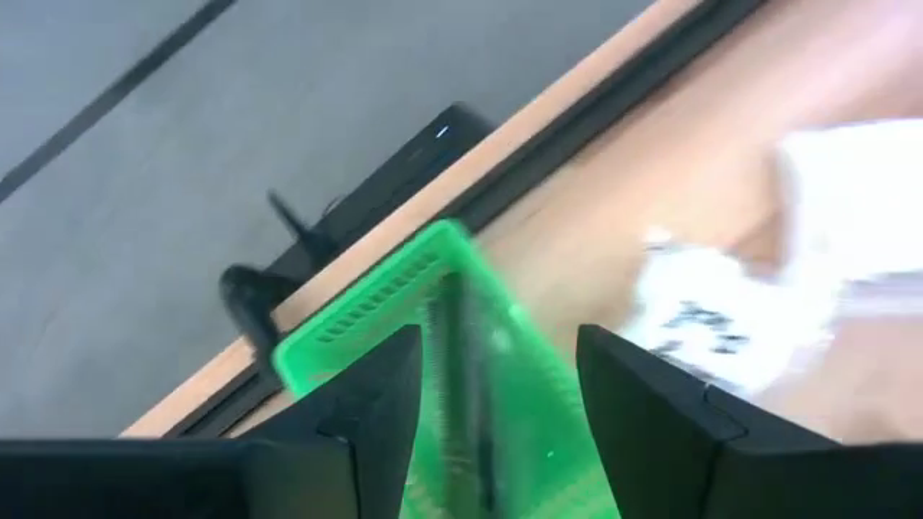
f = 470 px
The TCP must translate sideways to align with the green plastic basket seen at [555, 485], by 3.7 cm to the right.
In the pointing direction, the distance still to close between the jaws and the green plastic basket is 9.2 cm.
The up/down move of the end effector in its own frame that lines it up with the green plastic basket is 13.5 cm down.
